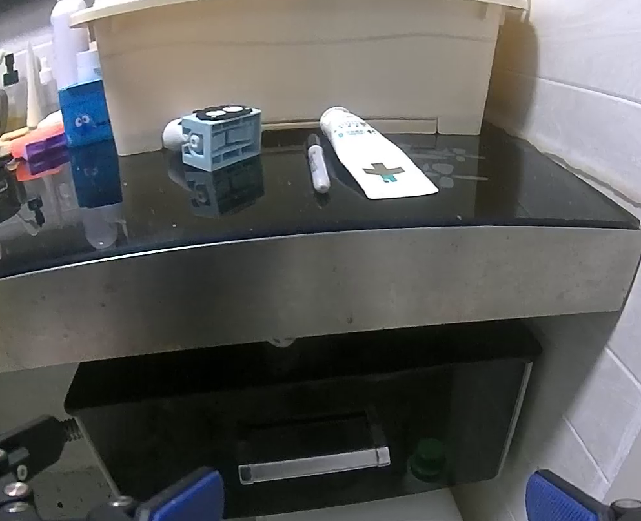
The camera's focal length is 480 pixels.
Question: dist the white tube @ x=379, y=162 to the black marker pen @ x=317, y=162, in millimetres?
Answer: 44 mm

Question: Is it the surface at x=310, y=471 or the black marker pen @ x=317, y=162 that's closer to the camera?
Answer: the black marker pen @ x=317, y=162

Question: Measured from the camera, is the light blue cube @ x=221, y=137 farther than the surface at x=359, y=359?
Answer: no

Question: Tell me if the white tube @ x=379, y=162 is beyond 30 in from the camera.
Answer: no

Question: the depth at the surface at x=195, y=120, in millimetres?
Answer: 356 mm

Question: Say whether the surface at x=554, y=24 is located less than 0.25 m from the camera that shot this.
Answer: no

